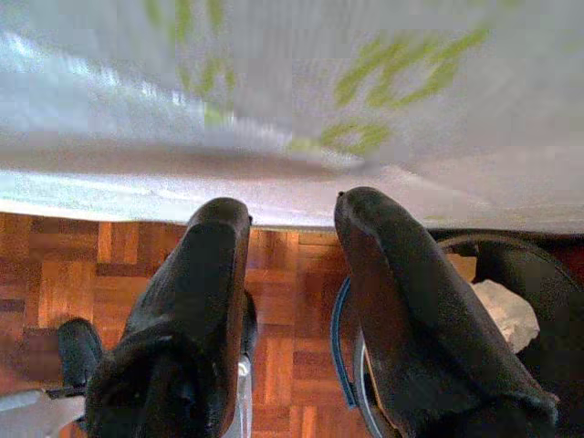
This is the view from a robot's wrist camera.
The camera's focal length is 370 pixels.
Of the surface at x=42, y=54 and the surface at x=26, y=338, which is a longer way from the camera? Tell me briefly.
The surface at x=26, y=338, by depth.
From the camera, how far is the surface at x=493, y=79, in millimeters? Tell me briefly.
Roughly 65 millimetres from the viewpoint.
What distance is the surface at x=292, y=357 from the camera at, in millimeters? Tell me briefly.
689 millimetres, roughly.
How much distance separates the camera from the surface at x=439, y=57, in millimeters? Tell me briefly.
61 millimetres or so.
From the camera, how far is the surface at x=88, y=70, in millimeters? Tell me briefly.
I'd estimate 68 millimetres.
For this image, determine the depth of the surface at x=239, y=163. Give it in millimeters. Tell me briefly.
Close to 123 millimetres.
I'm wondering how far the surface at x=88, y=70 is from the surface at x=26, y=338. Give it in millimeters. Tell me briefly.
Just about 782 millimetres.
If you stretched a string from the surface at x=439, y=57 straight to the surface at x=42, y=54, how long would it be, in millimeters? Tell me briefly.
Approximately 68 millimetres.
